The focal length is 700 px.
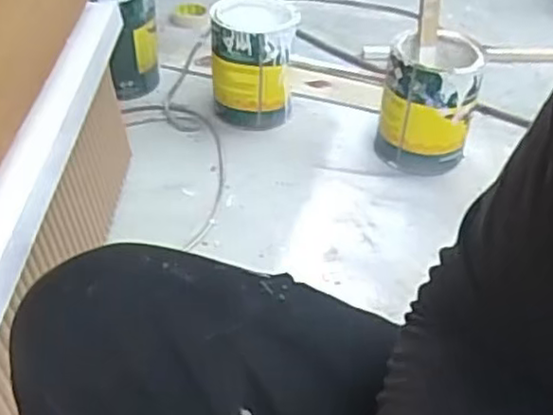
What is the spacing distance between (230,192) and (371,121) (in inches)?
13.38

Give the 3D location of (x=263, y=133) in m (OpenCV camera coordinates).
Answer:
(-0.023, -0.136, 1.276)

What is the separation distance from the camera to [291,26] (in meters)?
1.206

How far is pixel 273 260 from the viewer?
3.434 feet

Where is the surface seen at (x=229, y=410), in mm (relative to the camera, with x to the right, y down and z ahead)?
(-24, 105, 362)

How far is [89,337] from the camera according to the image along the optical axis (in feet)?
1.200

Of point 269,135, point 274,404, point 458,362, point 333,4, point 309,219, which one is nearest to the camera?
point 458,362

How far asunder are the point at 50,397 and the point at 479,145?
1.064 meters

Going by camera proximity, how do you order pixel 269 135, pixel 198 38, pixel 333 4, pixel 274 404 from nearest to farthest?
1. pixel 274 404
2. pixel 269 135
3. pixel 198 38
4. pixel 333 4

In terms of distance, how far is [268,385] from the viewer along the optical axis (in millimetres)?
368

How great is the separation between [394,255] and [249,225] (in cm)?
22.9

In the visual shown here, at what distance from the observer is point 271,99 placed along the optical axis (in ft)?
4.188

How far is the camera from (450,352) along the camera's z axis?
30.9cm

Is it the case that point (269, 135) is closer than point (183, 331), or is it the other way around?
point (183, 331)

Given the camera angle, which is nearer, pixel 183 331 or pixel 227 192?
pixel 183 331

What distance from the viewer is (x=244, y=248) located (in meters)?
1.055

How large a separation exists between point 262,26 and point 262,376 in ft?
3.390

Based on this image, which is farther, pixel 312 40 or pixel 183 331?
pixel 312 40

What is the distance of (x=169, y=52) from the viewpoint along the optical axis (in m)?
1.431

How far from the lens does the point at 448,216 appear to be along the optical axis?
1.116 m

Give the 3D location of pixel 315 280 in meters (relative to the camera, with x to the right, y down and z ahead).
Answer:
(0.057, 0.106, 1.012)

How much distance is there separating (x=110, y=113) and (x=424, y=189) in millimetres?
553

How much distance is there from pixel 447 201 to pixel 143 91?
608 mm
